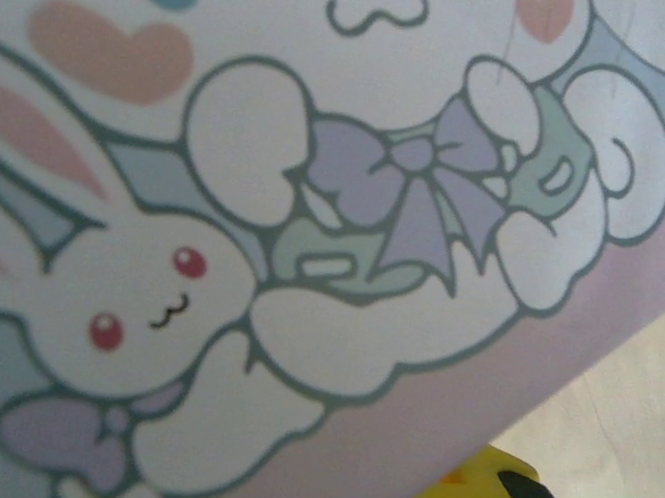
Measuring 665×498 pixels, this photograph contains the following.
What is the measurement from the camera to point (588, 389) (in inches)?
7.20

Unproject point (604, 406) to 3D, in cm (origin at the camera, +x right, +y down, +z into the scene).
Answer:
(11.5, 6.7, 18.8)

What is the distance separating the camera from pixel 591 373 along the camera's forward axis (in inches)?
7.23

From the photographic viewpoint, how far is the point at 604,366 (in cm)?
18.8

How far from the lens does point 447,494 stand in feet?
0.190

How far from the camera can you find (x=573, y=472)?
0.586ft

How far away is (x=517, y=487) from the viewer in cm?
5.9

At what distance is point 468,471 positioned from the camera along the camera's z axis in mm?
62

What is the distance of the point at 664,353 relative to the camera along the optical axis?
0.212 metres

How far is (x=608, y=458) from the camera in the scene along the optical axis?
0.625 ft
